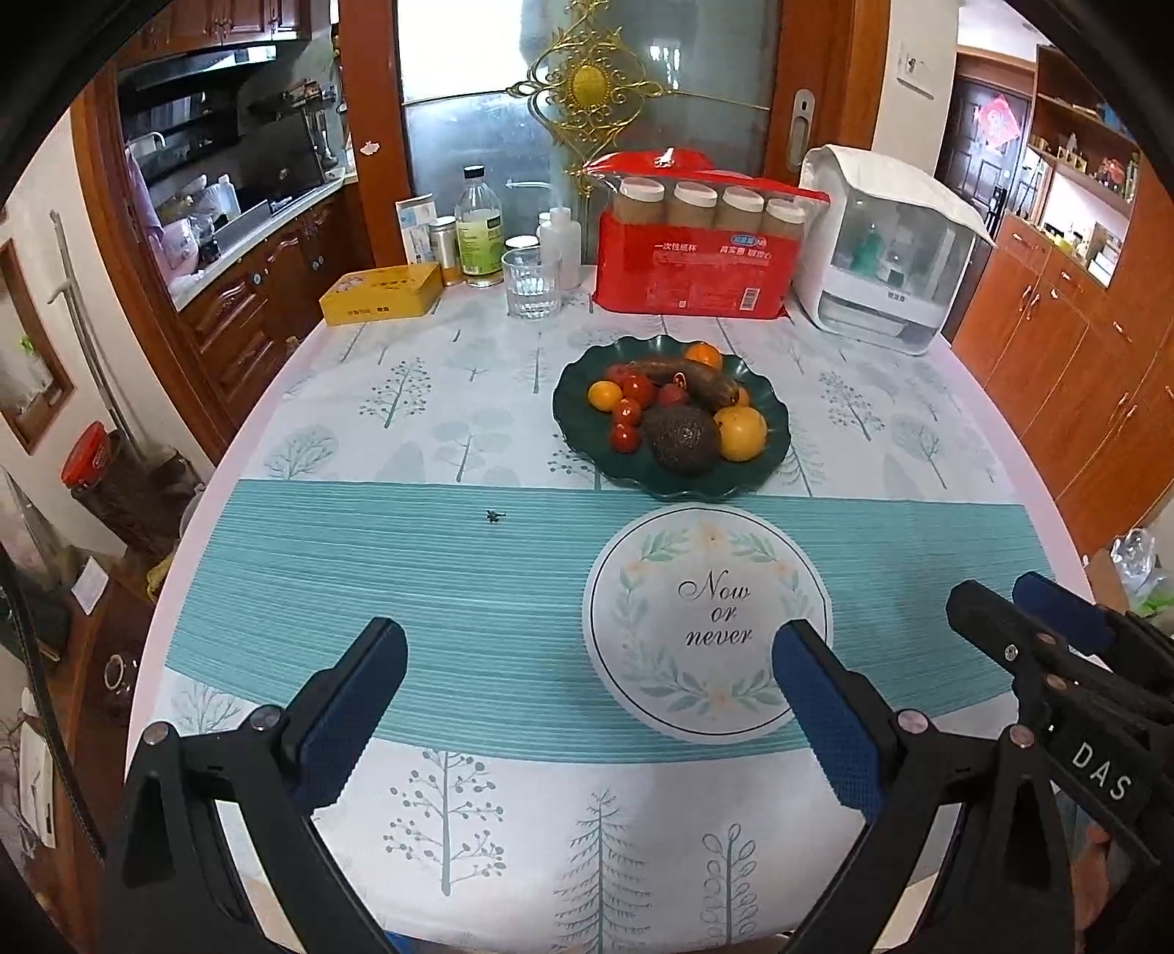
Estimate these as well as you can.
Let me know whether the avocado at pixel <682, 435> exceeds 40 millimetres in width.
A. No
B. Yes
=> B.
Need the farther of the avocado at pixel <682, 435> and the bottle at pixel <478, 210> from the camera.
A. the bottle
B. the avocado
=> A.
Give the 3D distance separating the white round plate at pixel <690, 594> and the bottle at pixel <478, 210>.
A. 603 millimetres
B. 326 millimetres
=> A.
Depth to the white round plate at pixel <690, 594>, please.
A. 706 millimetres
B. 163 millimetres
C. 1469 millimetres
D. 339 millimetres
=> D.
